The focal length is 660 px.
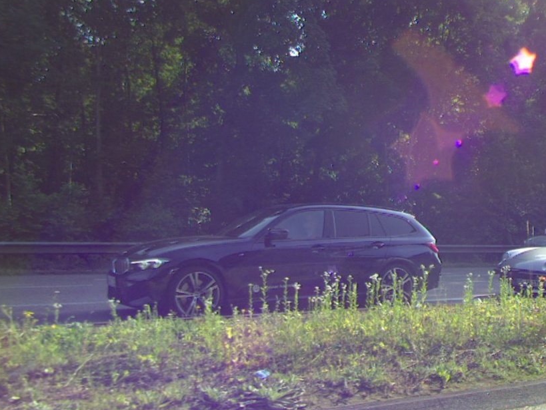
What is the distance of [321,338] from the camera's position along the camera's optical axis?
605 cm

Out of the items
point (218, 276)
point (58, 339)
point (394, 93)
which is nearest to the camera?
point (58, 339)

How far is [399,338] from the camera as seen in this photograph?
21.1 feet

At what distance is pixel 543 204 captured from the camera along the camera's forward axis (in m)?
28.5

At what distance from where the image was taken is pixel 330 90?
21950mm

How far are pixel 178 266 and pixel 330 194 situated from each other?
18.2 meters

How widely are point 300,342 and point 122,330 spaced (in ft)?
5.23

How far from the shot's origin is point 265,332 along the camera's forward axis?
253 inches

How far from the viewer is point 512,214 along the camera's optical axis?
27572 mm

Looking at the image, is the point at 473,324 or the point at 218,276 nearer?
the point at 473,324

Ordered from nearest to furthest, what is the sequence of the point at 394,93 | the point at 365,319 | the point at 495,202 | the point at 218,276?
the point at 365,319
the point at 218,276
the point at 394,93
the point at 495,202

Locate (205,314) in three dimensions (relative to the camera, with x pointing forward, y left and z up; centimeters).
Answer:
(686, 67, -108)

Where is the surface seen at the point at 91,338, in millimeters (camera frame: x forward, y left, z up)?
(5489, 1424, -1027)

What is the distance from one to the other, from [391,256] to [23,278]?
824 centimetres

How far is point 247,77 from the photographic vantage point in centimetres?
2360

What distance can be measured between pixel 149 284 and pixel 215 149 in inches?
625

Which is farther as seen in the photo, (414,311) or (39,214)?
(39,214)

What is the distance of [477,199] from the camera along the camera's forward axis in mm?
26869

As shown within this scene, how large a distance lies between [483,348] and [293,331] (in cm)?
195

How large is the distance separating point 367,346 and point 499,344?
150 centimetres

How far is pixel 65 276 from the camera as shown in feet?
48.4

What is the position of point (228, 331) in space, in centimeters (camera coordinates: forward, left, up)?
(606, 39, -110)

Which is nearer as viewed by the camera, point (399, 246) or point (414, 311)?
point (414, 311)
